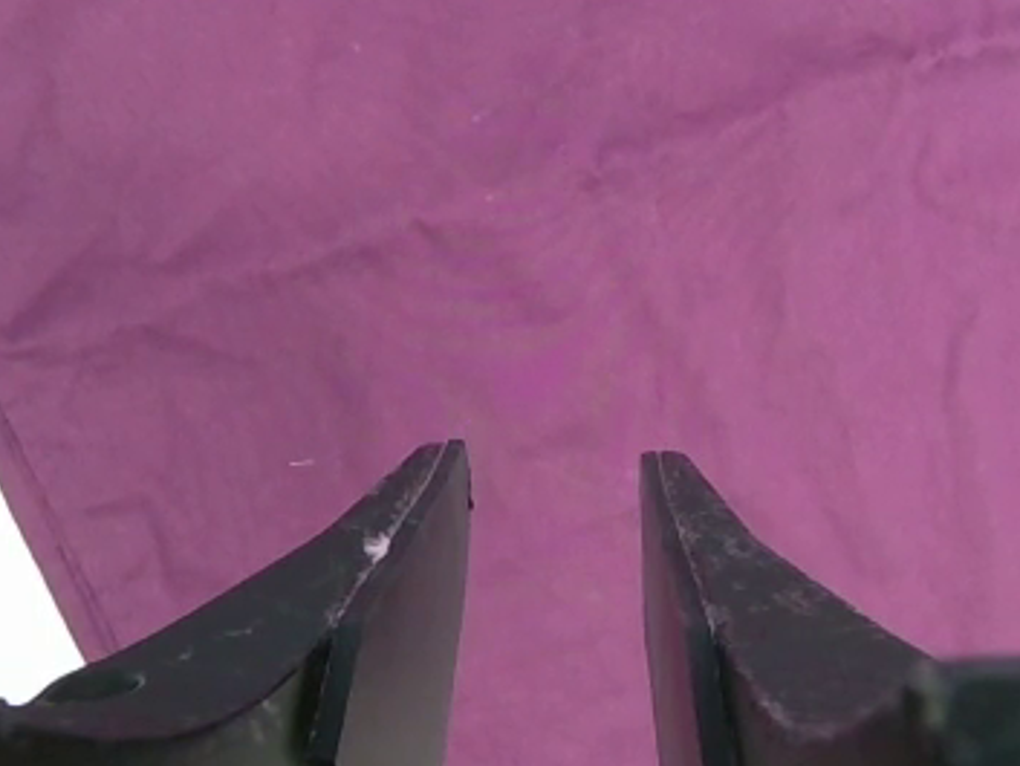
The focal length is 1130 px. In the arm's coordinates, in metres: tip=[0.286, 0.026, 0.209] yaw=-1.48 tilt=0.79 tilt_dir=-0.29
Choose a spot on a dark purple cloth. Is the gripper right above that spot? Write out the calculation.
Dark purple cloth: pixel (801, 59)
Spot straight below the gripper: (345, 294)
Offset right in the image: about 0.149 m
Offset up in the image: about 0.069 m
Image right, in the arm's axes = (cos(yaw), sin(yaw)) = (cos(-1.48), sin(-1.48)) = (0.091, -0.996)
Image up, in the arm's axes = (-sin(yaw), cos(yaw)) = (0.996, 0.091)
Move = offset right * image right + offset up * image up = 0.149 * (0.091, -0.996) + 0.069 * (0.996, 0.091) = (0.082, -0.142) m
Target = tip + move = (0.286, 0.026) + (0.082, -0.142) = (0.368, -0.116) m
Length of the move = sqrt(0.082^2 + (-0.142)^2) = 0.164 m
Lined up (within 0.02 m)? 0.164 >= 0.02, so no
